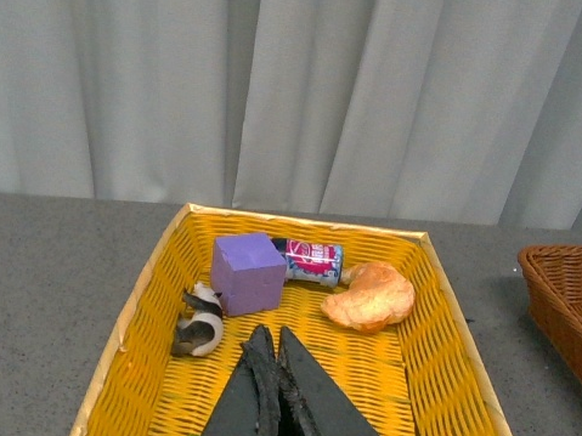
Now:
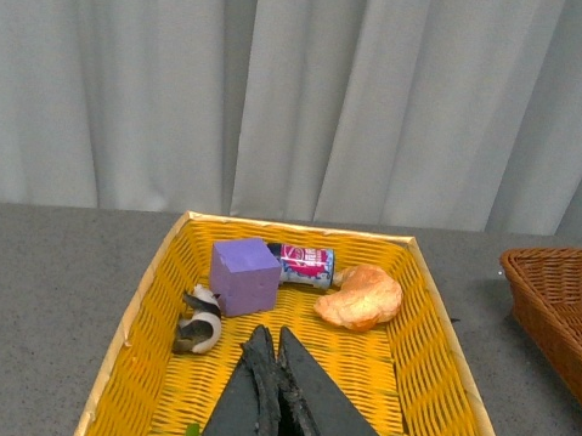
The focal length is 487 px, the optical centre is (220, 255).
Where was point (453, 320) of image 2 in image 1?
[468, 320]
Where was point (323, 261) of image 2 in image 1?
[331, 258]
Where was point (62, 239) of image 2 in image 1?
[57, 232]
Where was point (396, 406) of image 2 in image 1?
[408, 414]
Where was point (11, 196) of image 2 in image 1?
[4, 185]
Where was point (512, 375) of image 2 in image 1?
[529, 381]
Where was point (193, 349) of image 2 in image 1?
[193, 352]
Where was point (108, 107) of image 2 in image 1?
[105, 93]
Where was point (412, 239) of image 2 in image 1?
[424, 235]
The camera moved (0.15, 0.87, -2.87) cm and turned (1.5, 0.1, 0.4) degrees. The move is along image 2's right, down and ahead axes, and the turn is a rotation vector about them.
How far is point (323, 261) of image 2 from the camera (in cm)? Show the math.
Same point in image 1: (331, 258)
Lens distortion: small
Without the rotation = (331, 258) rotated by (-1.5, -0.1, -0.4) degrees = (330, 270)
Shift in y = 270 - 261 = 9 px, too small to triangulate
Estimated depth ~ 54.4 cm
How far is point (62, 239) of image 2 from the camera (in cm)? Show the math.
Same point in image 1: (57, 232)
Lens distortion: small
Without the rotation = (57, 232) rotated by (-1.5, -0.1, -0.4) degrees = (56, 246)
Shift in y = 246 - 239 = 7 px, too small to triangulate
Estimated depth ~ 65.1 cm
